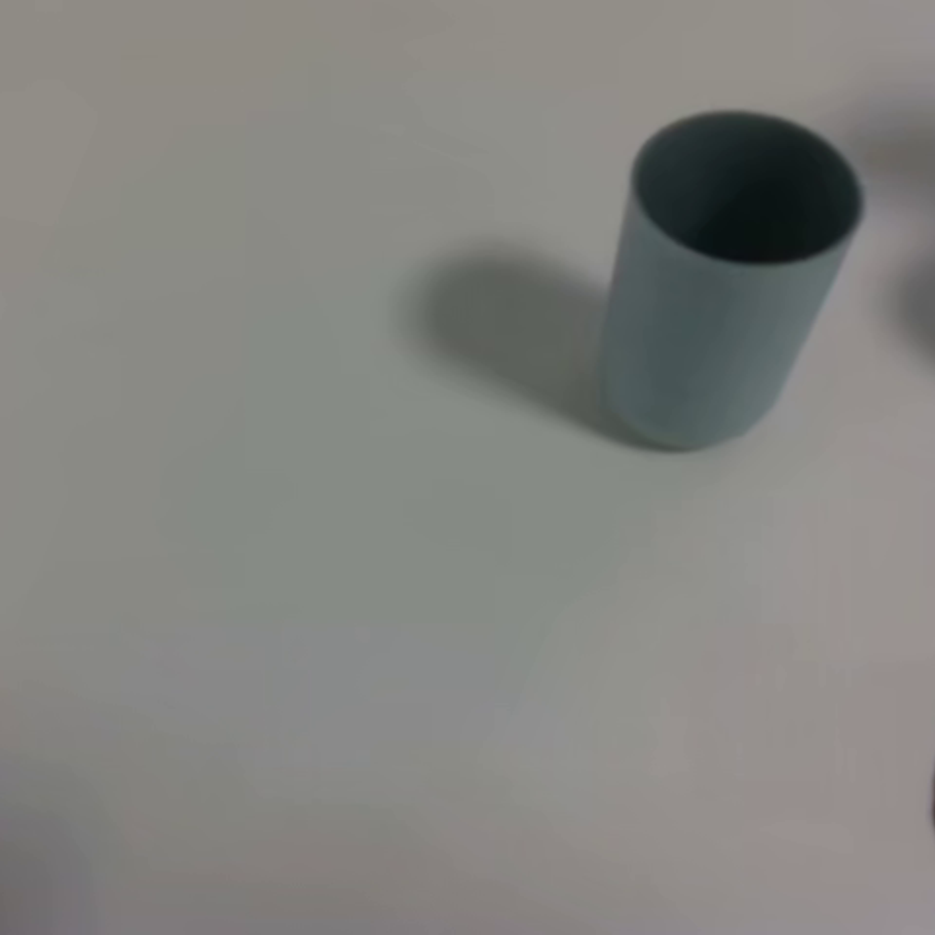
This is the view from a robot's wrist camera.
length estimate for the teal cup @ x=745, y=209 = 112 millimetres.
the teal cup @ x=745, y=209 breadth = 63 millimetres.
